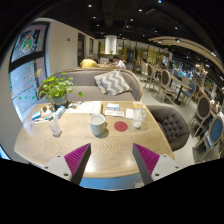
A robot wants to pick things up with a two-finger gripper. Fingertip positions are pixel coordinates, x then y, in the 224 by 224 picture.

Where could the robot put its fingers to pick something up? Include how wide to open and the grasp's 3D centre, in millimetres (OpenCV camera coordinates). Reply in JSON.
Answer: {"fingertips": [[46, 120], [53, 113]], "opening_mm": 63, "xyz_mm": [-341, 28, 392]}

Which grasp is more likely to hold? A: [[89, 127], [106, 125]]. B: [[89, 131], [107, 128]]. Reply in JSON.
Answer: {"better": "A", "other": "slips"}

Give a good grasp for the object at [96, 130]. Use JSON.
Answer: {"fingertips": [[90, 128], [106, 125]]}

